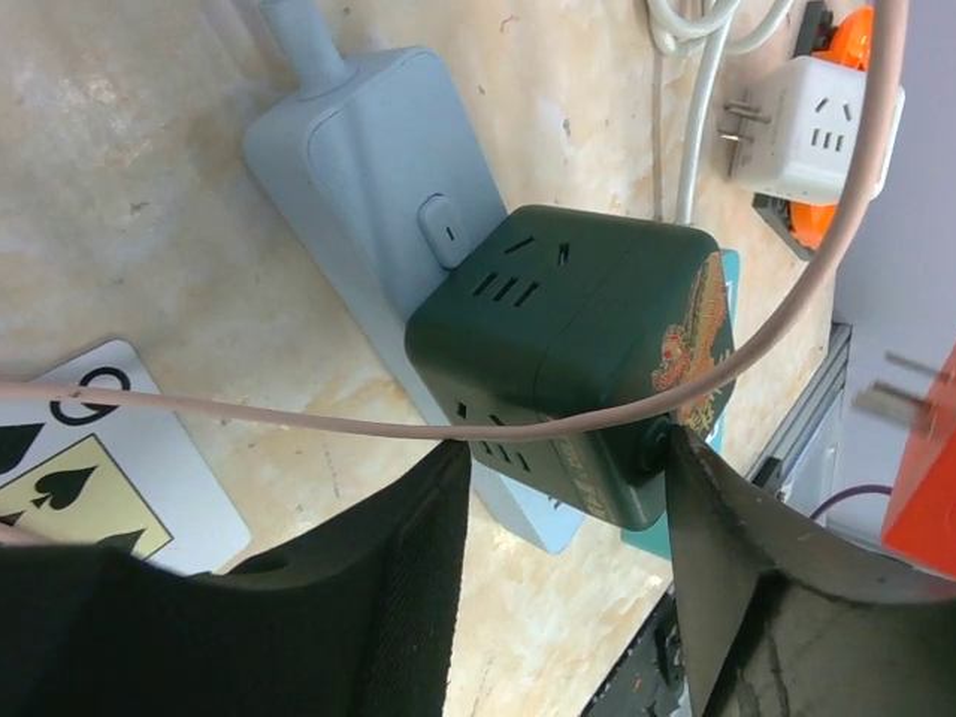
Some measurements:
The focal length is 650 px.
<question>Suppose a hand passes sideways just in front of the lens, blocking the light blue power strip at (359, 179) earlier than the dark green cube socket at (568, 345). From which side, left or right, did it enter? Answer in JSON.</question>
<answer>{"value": "left"}</answer>
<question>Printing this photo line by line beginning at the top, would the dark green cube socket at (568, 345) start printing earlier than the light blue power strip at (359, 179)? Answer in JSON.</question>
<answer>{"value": "no"}</answer>
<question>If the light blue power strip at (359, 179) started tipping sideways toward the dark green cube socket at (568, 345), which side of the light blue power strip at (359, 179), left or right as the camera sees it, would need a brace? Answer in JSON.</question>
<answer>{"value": "right"}</answer>
